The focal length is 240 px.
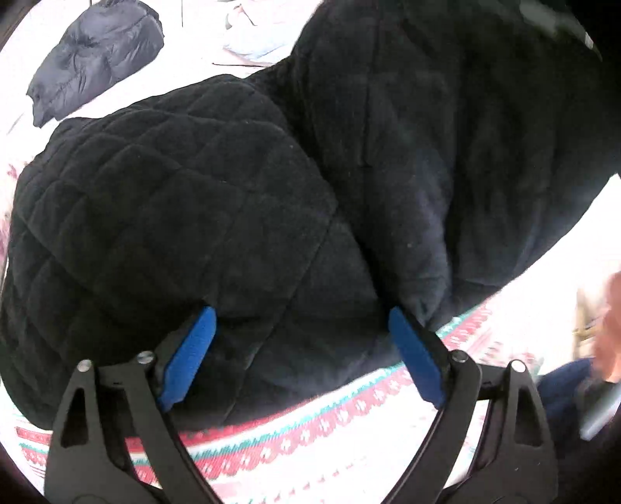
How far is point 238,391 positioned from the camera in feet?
0.32

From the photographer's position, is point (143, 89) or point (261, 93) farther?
point (143, 89)

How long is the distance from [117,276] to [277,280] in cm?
7.7

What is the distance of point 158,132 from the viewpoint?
0.10 m

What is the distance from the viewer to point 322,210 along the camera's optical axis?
0.11 m

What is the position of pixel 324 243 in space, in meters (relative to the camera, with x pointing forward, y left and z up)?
(0.108, -0.010, 0.001)

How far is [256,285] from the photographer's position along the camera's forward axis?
0.10m

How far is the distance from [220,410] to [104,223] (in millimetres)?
108

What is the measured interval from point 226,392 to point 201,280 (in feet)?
0.18

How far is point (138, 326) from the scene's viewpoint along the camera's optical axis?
8.8cm

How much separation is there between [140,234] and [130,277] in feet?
0.07

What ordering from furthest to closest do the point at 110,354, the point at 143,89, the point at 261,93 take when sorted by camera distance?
the point at 143,89 > the point at 261,93 > the point at 110,354

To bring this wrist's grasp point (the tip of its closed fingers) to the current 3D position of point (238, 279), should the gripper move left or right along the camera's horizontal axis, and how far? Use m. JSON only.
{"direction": "left", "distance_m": 0.028}

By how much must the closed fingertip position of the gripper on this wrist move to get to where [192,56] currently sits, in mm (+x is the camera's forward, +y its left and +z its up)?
(240, 246, 464)

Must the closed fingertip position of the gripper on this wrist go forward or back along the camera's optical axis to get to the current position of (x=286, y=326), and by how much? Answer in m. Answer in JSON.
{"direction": "back", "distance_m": 0.025}

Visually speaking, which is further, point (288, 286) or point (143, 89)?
point (143, 89)

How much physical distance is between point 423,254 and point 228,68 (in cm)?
43.7

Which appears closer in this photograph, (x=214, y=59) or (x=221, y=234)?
(x=221, y=234)

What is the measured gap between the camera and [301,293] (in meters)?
0.11

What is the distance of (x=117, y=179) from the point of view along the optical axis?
0.291 ft

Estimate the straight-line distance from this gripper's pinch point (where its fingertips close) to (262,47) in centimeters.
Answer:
42.6

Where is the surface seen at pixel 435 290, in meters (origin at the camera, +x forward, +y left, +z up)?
(0.099, -0.064, -0.021)

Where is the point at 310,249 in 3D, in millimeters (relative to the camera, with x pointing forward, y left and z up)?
(107, -4, -2)

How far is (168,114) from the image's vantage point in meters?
0.11

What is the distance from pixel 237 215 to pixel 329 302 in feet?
0.19

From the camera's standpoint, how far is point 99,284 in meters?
0.08

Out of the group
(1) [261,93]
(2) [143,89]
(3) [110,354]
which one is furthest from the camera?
(2) [143,89]
